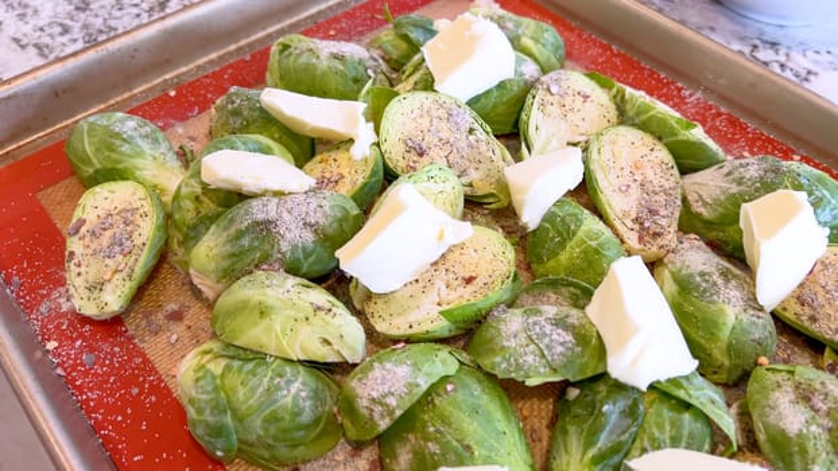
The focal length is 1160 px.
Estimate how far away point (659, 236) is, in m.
0.322
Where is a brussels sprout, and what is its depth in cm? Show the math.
Position in the image: (274, 238)
Opposite edges: (189, 264), (361, 213)
Size in the image = √((361 − 189)² + (264 − 213)²) = 179 px
Physical size ≈ 4.7 cm
Depth = focal length × physical size ÷ size in the image = 1160 × 4.7 ÷ 179 = 30.5 cm
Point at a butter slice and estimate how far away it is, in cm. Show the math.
Position in the image: (400, 241)
Opposite edges: (346, 272), (445, 213)
Size in the image = √((445 − 346)² + (272 − 213)²) = 115 px
Physical size ≈ 2.9 cm
Depth = focal length × physical size ÷ size in the image = 1160 × 2.9 ÷ 115 = 29.3 cm
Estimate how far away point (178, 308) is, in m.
0.319
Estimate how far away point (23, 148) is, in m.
0.362
